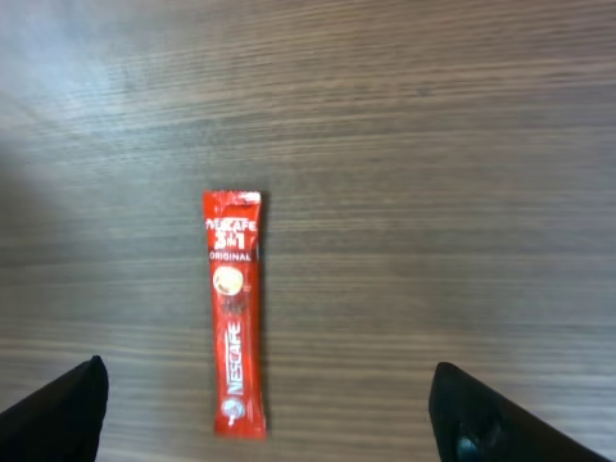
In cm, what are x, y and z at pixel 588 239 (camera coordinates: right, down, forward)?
(14.4, 0.4, 22.8)

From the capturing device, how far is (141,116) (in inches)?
9.28

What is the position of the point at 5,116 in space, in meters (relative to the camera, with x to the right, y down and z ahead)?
(-0.190, -0.072, 0.243)

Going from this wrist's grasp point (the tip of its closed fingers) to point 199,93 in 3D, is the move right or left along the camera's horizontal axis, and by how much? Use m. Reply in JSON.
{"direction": "left", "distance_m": 0.052}

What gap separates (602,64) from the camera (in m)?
0.214

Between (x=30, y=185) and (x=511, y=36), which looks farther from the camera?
(x=30, y=185)

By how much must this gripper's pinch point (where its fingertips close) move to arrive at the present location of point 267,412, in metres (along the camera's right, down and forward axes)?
(-0.017, 0.081, 0.168)

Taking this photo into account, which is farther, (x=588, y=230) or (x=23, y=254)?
(x=23, y=254)

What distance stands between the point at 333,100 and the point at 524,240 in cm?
12.6

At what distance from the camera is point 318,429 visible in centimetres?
26.1

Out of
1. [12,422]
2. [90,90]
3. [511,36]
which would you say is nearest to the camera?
[12,422]

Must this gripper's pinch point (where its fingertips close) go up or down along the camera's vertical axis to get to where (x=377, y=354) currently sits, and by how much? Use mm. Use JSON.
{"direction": "down", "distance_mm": 38}

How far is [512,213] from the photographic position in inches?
9.02

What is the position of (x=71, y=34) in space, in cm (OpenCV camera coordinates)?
(-13.9, -11.6, 23.1)

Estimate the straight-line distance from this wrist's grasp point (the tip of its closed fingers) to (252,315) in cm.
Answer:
15.2

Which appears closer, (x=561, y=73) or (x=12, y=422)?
(x=12, y=422)

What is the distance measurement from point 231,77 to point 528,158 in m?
0.162

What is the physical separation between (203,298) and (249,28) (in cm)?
15.8

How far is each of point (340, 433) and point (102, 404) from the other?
20.3cm

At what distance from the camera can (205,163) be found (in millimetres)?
238

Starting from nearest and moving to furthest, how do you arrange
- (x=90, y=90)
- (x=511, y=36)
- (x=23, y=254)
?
(x=511, y=36) < (x=90, y=90) < (x=23, y=254)

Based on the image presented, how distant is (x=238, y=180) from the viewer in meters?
0.238

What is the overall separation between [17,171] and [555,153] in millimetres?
312

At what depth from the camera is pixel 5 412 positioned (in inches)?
2.49

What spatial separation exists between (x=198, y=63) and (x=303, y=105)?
0.211 feet

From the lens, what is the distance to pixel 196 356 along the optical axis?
260 millimetres

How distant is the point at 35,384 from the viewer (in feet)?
0.904
